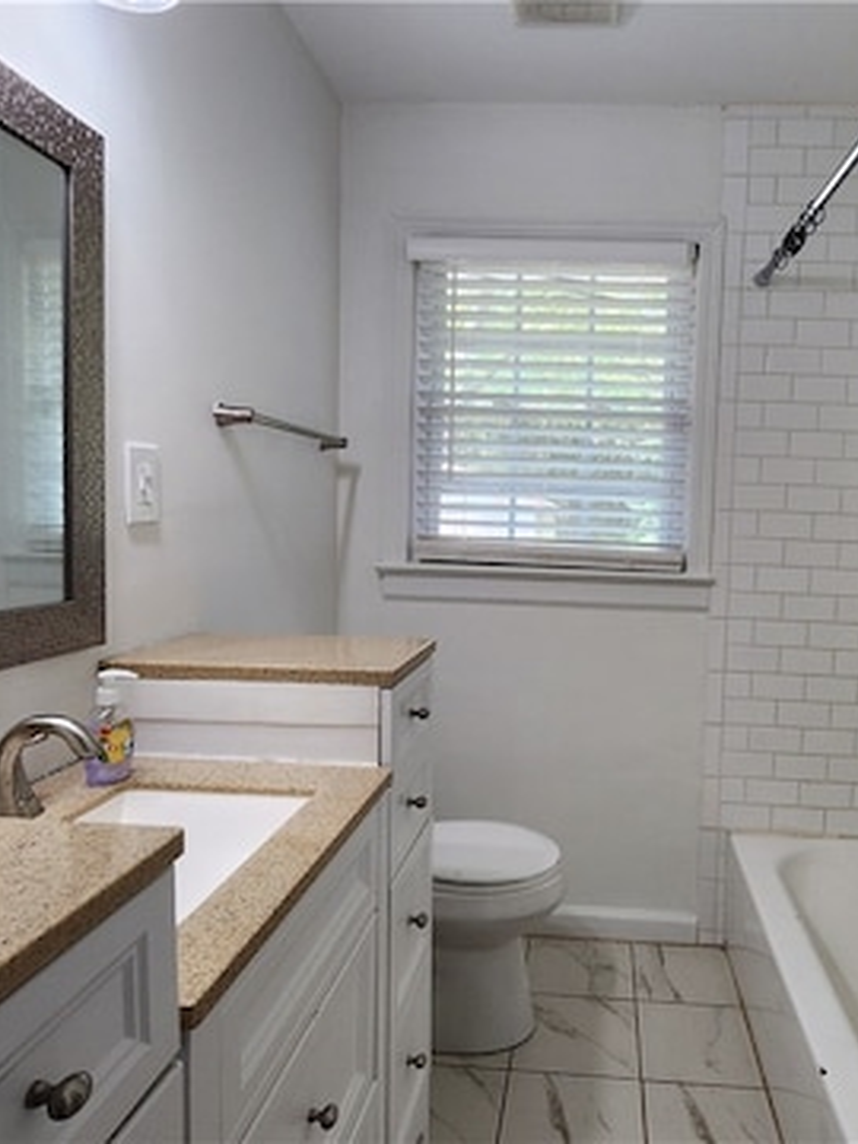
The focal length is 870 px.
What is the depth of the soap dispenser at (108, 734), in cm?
127.0
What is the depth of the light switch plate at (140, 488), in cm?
152.1
